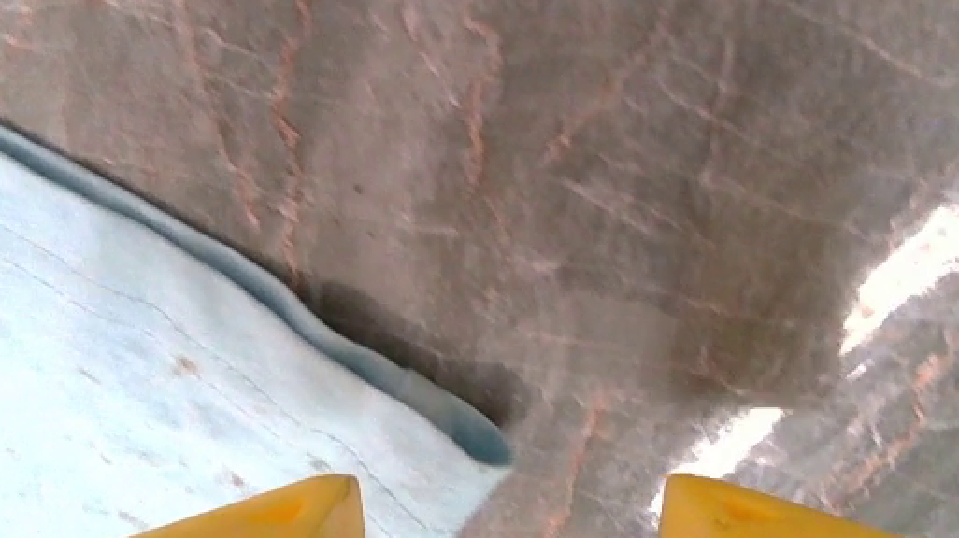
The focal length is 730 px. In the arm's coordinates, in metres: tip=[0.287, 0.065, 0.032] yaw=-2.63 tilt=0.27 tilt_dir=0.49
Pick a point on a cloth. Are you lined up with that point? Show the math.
Cloth: at (113, 378)
Spot straight below the gripper: (543, 416)
Gap right in the picture ≈ -0.075 m
Gap up in the picture ≈ -0.006 m, after correcting for the viewing angle (in raw pixels, the point is above the landing spot)
Picture right, in the arm's axes = (cos(yaw), sin(yaw)) = (cos(-2.63), sin(-2.63)) = (-0.872, -0.490)
Picture up, in the arm's axes = (-sin(yaw), cos(yaw)) = (0.490, -0.872)
Move = gap right × picture right + gap up × picture up = -0.075 × (-0.872, -0.490) + (-0.006) × (0.490, -0.872) = (0.062, 0.042) m
Target = tip + move = (0.287, 0.065) + (0.062, 0.042) = (0.349, 0.107) m
Length of the move = √(0.062² + 0.042²) = 0.075 m
Lined up (within 0.02 m)? 0.075 ≥ 0.02, so no
